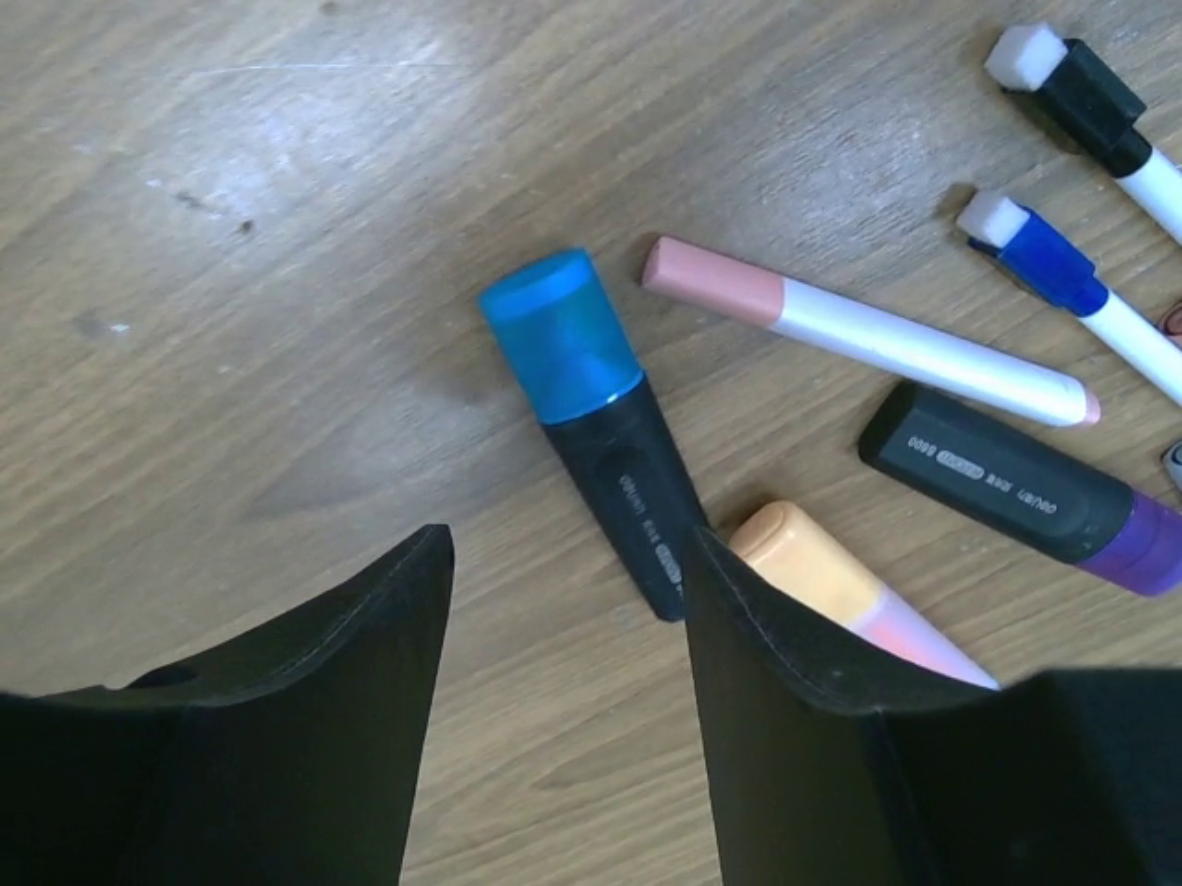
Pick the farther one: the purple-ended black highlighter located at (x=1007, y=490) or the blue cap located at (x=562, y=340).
purple-ended black highlighter

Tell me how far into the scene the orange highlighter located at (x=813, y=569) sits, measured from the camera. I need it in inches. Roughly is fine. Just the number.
7

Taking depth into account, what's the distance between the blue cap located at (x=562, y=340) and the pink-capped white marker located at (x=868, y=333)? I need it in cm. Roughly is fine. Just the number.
7

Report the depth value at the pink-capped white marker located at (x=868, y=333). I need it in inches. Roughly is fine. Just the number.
7

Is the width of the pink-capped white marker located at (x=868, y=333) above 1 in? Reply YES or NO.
NO.

